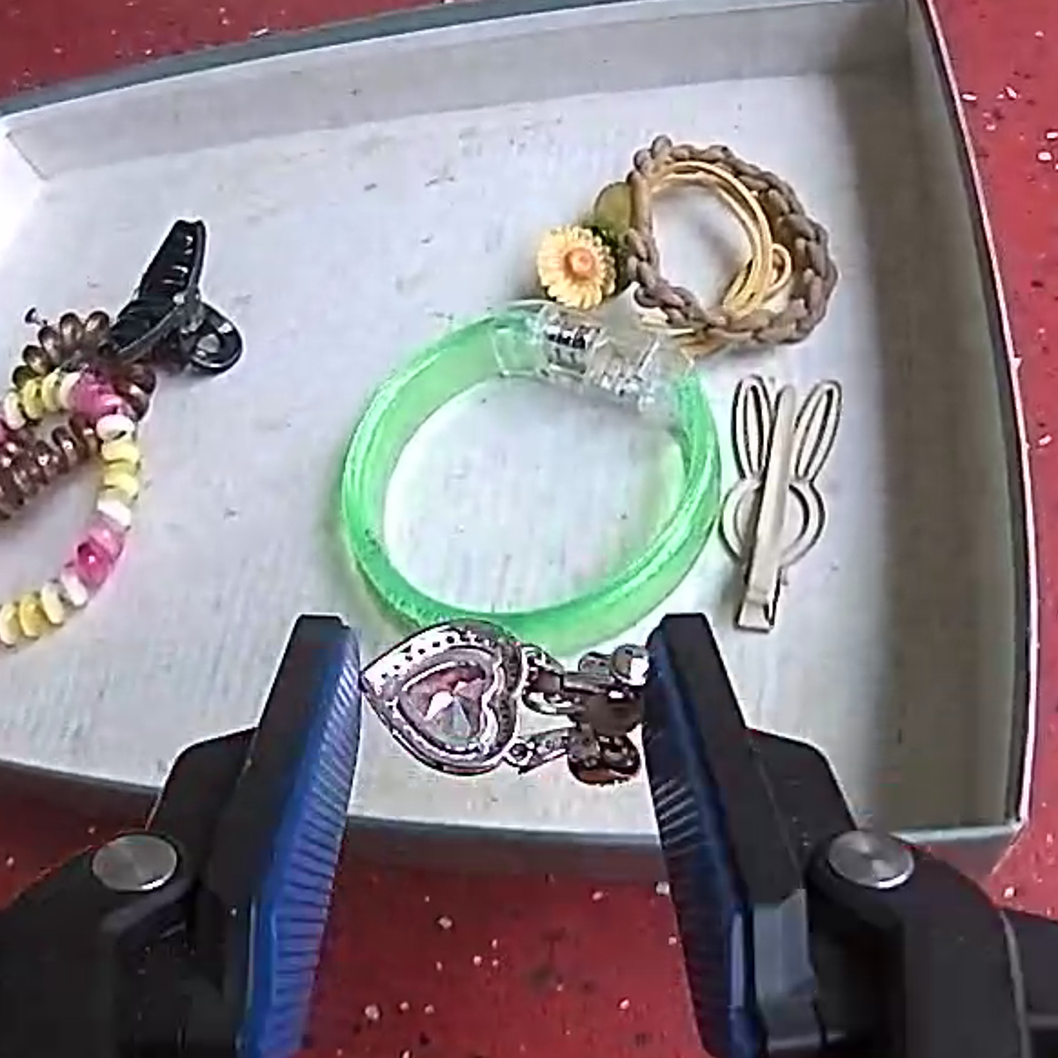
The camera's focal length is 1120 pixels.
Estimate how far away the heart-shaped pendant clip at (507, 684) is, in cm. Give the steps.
Physical size ≈ 1.6 cm
Opposite edges: (495, 773), (515, 636)
Apparent size = sqrt((515 - 495)^2 + (773 - 636)^2) = 138 px
Distance = focal length * physical size / apparent size = 1120 * 1.6 / 138 = 13.0 cm
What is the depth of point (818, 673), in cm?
18.6
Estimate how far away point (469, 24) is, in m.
0.293
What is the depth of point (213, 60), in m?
0.317
